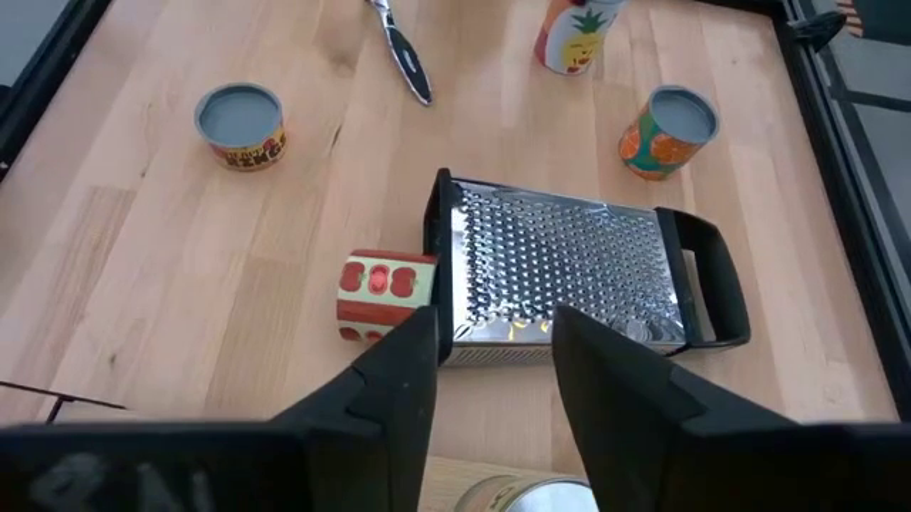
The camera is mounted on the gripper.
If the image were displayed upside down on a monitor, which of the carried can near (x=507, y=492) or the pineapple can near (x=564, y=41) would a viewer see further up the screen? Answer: the carried can
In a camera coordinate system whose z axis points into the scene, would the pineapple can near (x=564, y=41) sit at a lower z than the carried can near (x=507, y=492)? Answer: no
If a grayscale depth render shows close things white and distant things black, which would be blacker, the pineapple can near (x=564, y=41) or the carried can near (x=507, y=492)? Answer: the pineapple can
